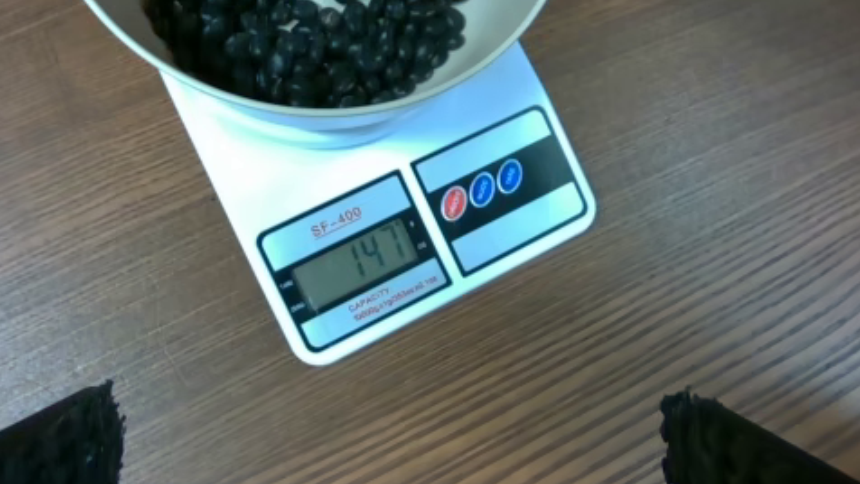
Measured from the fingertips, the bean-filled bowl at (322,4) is 19 cm away.
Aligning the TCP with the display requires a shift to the left.
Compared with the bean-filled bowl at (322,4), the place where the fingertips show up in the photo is lower.
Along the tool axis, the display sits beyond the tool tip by 15 cm.
